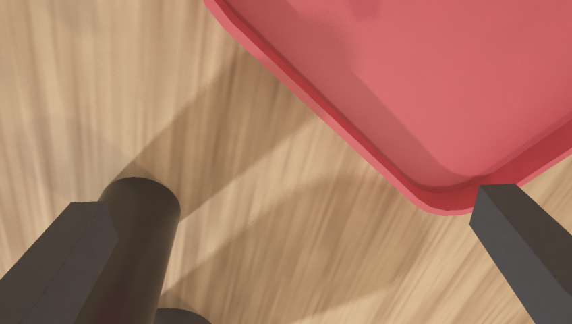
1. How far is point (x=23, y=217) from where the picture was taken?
168 mm
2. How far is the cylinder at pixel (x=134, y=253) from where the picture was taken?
128 mm
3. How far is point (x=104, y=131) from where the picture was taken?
148 mm
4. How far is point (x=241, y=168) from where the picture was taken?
161 mm
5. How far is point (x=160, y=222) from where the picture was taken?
147 mm
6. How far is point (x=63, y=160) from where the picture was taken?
153 mm
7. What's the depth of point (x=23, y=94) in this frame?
137 mm
